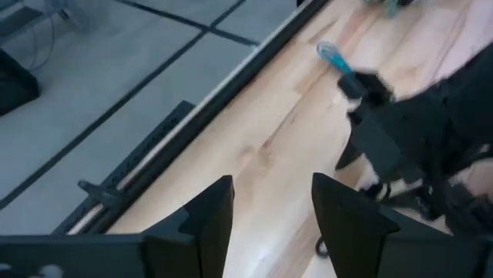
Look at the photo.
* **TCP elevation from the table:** 19.1 cm
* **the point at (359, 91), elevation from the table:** 10.6 cm
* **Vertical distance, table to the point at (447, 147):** 12.0 cm
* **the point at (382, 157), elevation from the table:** 12.5 cm
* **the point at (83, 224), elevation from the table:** 1.9 cm
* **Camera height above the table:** 29.3 cm
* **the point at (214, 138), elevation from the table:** 0.0 cm
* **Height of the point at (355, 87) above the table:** 10.7 cm
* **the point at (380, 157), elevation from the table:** 12.4 cm
